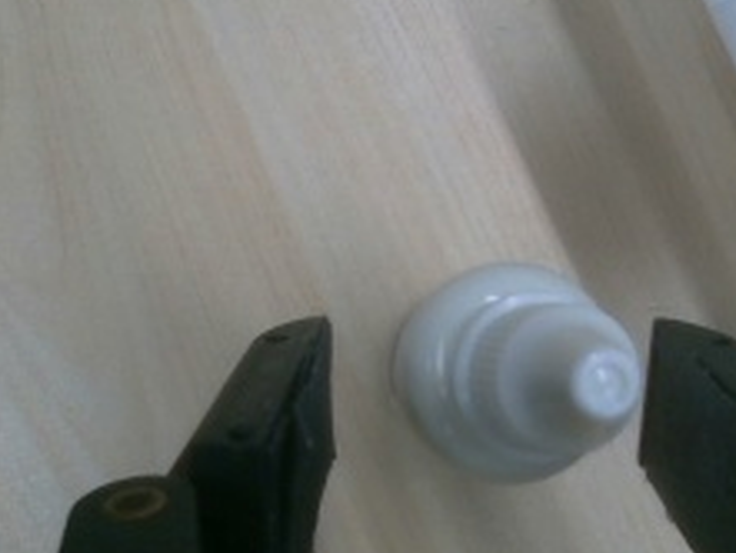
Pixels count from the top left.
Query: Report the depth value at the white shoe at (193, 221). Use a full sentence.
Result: I can't answer that: there isn't a white shoe in the photo.
Query: Camera-to-spot at (188, 301) range? Use a full sentence.
Result: In this image, the depth of the spot at (188, 301) is roughly 14.5cm.
Query: What's the distance from my viewpoint to the spot at (58, 28)? Use a full sentence.
Result: Looking through the camera, the spot at (58, 28) is about 15.0cm away.
Query: Which would the camera see as farther away: the small white bottle at (517, 371) or the spot at (358, 308)? Use a full sentence.
Result: Of the two, the small white bottle at (517, 371) and the spot at (358, 308), the farther is the spot at (358, 308).
